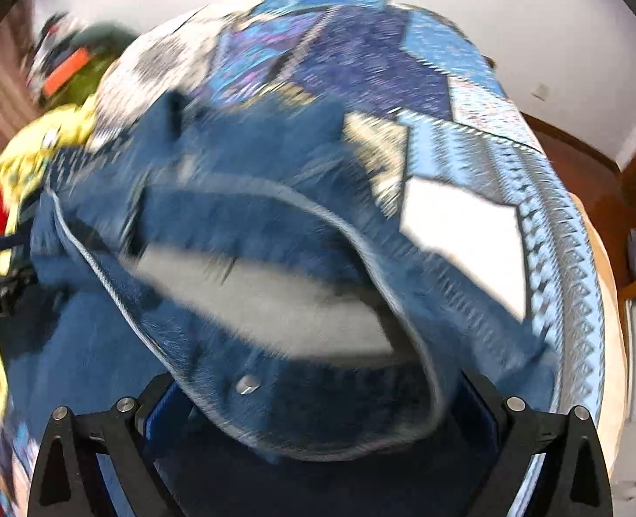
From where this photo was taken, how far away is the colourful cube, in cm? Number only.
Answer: not found
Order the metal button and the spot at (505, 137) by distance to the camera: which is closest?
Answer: metal button
